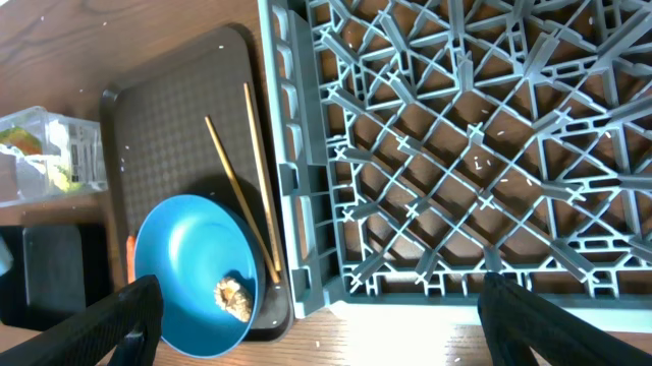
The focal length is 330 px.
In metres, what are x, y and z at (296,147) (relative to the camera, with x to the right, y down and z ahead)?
(-0.025, -0.032, 0.321)

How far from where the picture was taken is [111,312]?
0.073m

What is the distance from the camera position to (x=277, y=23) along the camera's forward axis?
0.334 meters

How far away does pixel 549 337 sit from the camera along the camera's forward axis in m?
0.064

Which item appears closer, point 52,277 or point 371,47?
point 371,47

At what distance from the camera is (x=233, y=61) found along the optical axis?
43.2 centimetres

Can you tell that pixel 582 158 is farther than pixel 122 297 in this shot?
Yes

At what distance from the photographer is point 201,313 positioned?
1.488 feet

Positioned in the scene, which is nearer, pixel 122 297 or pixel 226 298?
pixel 122 297

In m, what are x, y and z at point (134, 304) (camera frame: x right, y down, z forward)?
(-0.046, 0.031, 0.081)

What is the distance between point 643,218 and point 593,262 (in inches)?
1.99

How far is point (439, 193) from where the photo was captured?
332 millimetres

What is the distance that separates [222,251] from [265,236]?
0.235 ft

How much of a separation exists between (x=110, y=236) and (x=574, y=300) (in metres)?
0.624

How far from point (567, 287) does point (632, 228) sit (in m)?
0.069

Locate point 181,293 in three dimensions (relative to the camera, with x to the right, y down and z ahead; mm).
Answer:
(-199, 159, 464)

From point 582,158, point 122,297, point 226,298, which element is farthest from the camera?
point 226,298

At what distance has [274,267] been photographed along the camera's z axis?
1.338 ft

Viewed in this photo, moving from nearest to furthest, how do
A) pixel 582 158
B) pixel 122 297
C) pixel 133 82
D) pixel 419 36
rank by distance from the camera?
1. pixel 122 297
2. pixel 582 158
3. pixel 419 36
4. pixel 133 82

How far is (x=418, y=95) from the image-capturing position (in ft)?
1.097

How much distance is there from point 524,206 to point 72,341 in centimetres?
33.3

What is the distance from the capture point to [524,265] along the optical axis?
298mm

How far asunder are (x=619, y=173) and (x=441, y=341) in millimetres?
221
